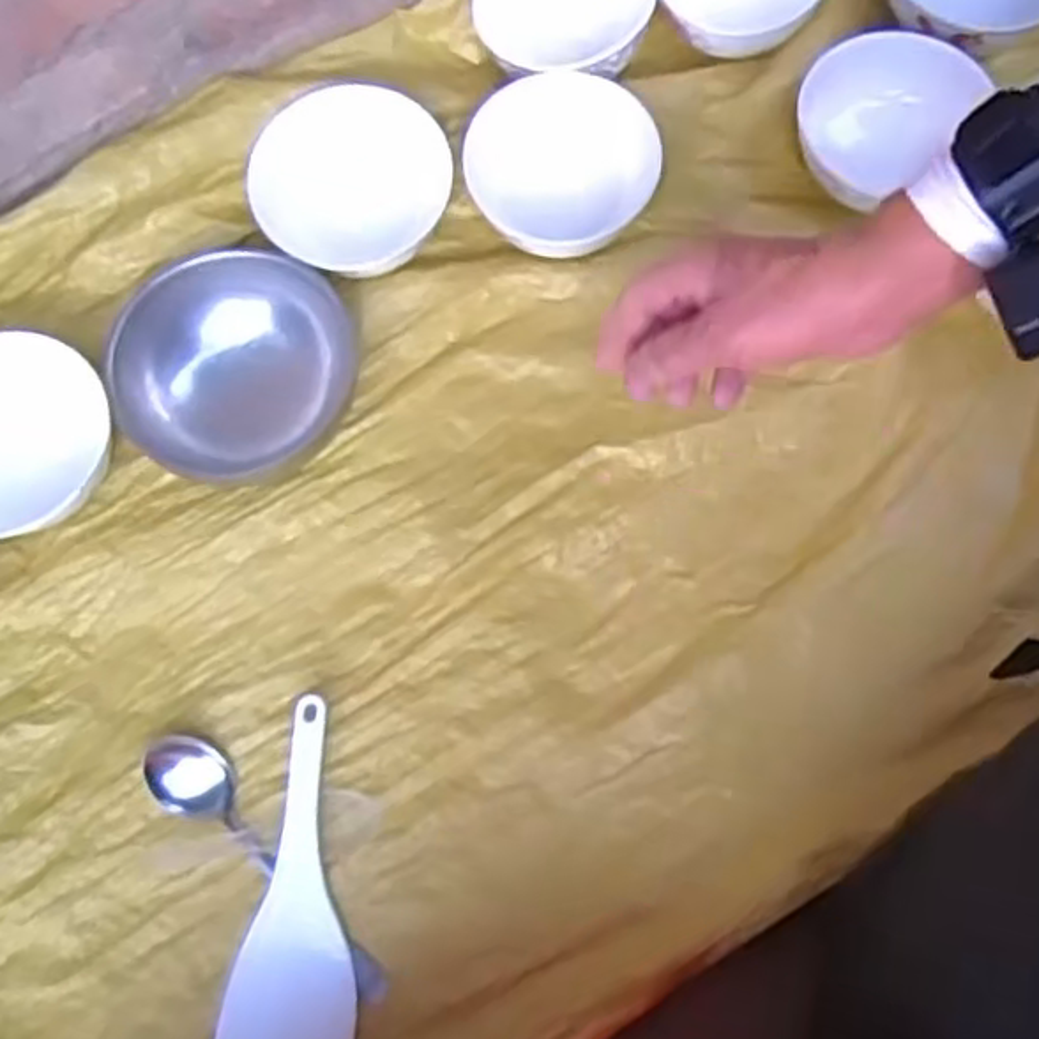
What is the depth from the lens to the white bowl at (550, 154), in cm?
61.5
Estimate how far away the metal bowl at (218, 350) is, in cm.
57.5
